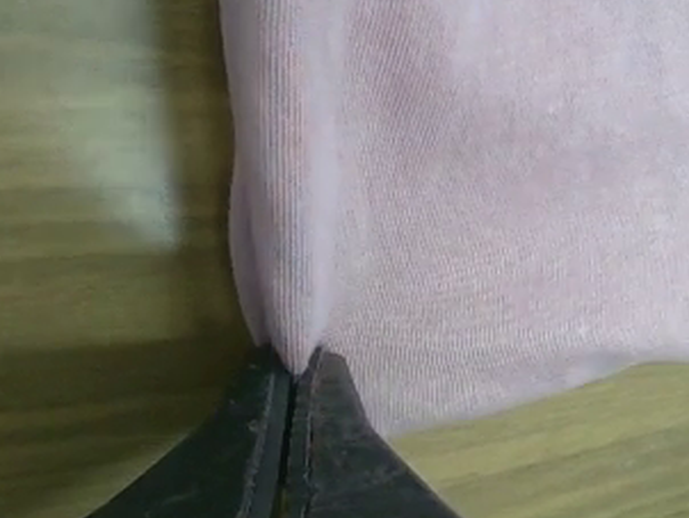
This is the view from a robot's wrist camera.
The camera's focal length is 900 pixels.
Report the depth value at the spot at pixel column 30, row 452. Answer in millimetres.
Around 133 mm
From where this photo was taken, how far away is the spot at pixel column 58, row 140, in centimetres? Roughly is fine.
Around 12 cm
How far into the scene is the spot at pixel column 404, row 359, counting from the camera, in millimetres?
Around 156 mm
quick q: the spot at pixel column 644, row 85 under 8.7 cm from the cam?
No
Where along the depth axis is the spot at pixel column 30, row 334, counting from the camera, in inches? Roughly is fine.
Around 5 in
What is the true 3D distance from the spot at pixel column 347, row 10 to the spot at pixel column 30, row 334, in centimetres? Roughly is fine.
Around 7 cm
